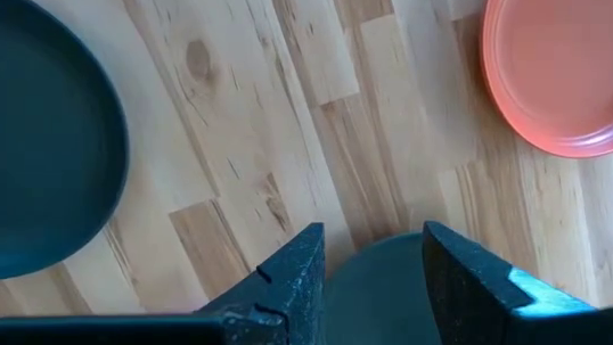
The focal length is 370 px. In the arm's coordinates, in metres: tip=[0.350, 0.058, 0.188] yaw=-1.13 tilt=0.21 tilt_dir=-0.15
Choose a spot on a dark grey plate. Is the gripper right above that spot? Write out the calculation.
Dark grey plate: at (47, 118)
Spot straight below the gripper: (326, 153)
Gap right in the image ≈ -0.200 m
Gap up in the image ≈ 0.028 m
Image right, in the arm's axes = (cos(yaw), sin(yaw)) = (cos(-1.13), sin(-1.13)) = (0.427, -0.904)
Image up, in the arm's axes = (-sin(yaw), cos(yaw)) = (0.904, 0.427)
Move = gap right × image right + gap up × image up = -0.200 × (0.427, -0.904) + 0.028 × (0.904, 0.427) = (-0.060, 0.193) m
New position = tip + move = (0.350, 0.058) + (-0.060, 0.193) = (0.290, 0.251) m
Distance to move = √((-0.060)² + 0.193²) = 0.202 m
Lined up (within 0.02 m)? 0.202 ≥ 0.02, so no
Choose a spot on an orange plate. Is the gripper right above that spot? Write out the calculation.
Orange plate: at (591, 30)
Spot straight below the gripper: (326, 153)
Gap right in the image ≈ 0.231 m
Gap up in the image ≈ 0.105 m
Image right, in the arm's axes = (cos(yaw), sin(yaw)) = (cos(-1.13), sin(-1.13)) = (0.427, -0.904)
Image up, in the arm's axes = (-sin(yaw), cos(yaw)) = (0.904, 0.427)
Move = gap right × image right + gap up × image up = 0.231 × (0.427, -0.904) + 0.105 × (0.904, 0.427) = (0.194, -0.164) m
New position = tip + move = (0.350, 0.058) + (0.194, -0.164) = (0.544, -0.106) m
Distance to move = √(0.194² + (-0.164)²) = 0.254 m
Lined up (within 0.02 m)? 0.254 ≥ 0.02, so no
